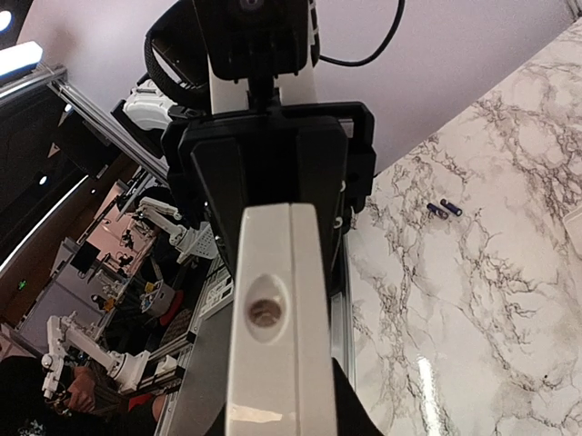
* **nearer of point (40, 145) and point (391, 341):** Point (391, 341).
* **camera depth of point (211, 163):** 12 cm.
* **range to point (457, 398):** 7 cm.
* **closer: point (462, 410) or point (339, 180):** Point (462, 410).
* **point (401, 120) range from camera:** 60 cm.
